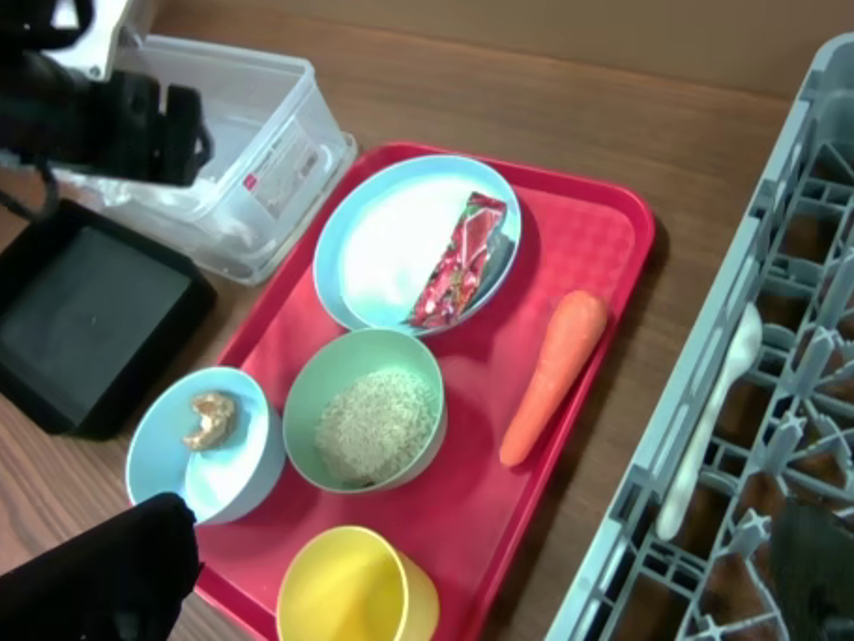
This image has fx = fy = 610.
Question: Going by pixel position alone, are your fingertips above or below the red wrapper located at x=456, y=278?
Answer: Below

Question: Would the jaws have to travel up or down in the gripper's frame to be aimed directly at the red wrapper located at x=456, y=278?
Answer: Down

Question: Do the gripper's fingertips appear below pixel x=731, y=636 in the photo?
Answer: No

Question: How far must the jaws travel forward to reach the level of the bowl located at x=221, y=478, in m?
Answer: Around 0.291 metres

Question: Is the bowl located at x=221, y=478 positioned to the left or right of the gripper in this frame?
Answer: Left

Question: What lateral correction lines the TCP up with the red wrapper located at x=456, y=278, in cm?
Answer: Left by 2.2 centimetres

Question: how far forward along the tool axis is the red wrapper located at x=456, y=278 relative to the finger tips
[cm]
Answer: Around 37.3 centimetres

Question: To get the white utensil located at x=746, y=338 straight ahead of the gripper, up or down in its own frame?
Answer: Down

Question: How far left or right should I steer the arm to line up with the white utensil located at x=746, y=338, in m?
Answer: Right by 0.162 metres

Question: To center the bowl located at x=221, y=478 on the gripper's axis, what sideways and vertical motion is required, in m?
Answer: Left by 0.199 metres / down by 0.243 metres

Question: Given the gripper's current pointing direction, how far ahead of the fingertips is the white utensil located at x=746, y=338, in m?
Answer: Around 0.260 metres

